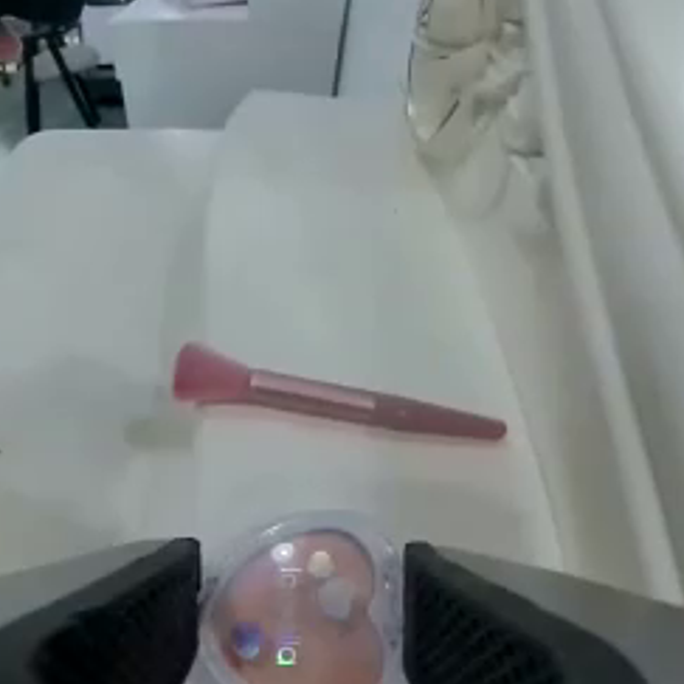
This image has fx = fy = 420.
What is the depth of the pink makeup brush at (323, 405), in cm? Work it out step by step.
Actual size ≈ 10.2 cm
Edge pixels: (176, 369), (463, 441)
Size in pixels = √((463 − 176)² + (441 − 369)²) = 296 px
Depth = focal length × actual size / size in pixels = 420 × 10.2 / 296 = 14.5 cm
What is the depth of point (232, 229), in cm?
20.6
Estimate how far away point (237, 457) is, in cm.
13.2
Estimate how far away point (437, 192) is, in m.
0.245
